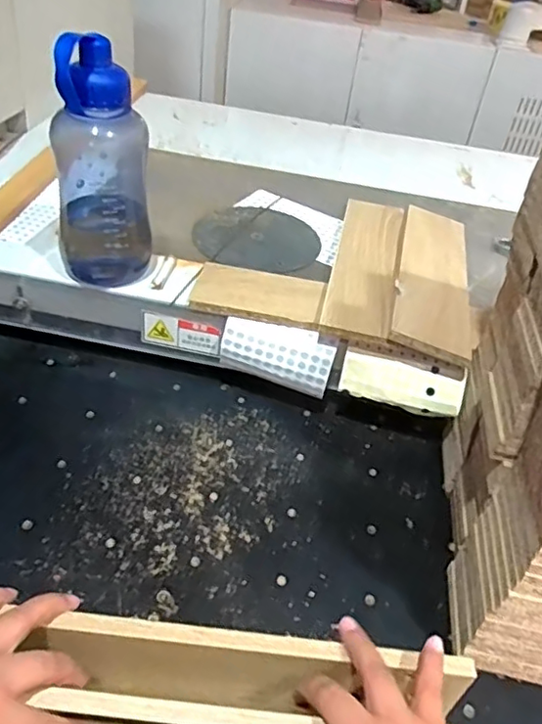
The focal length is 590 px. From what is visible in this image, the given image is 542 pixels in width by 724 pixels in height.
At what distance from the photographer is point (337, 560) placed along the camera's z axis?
590mm

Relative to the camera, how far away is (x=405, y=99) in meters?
2.268

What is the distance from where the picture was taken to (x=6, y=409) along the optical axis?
68.8cm

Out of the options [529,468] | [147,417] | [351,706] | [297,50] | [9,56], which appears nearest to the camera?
[351,706]

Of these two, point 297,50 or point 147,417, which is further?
point 297,50

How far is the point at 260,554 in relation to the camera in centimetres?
58.6

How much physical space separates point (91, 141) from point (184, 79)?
179.7 cm

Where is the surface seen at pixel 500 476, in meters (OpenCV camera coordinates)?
(0.199, 0.099, 0.525)

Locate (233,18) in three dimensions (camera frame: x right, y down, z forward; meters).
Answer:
(-0.147, -1.340, 2.220)

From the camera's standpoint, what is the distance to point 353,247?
0.803 m

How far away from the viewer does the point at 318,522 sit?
2.038ft

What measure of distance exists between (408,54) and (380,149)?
1309 millimetres

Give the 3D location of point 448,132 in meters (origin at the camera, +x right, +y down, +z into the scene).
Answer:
(0.711, -0.923, 2.327)

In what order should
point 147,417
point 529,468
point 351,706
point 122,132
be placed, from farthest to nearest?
point 147,417 > point 122,132 > point 529,468 > point 351,706

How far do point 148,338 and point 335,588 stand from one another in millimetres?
362

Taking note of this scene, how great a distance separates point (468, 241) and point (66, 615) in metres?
0.735

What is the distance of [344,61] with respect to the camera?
2.212 metres

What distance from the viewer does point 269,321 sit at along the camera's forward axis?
689 millimetres

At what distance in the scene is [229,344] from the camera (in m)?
0.700

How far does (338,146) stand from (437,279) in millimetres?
528

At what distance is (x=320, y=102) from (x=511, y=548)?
7.175 ft

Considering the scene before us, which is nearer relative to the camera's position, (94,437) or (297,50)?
(94,437)

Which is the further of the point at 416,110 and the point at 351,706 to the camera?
the point at 416,110
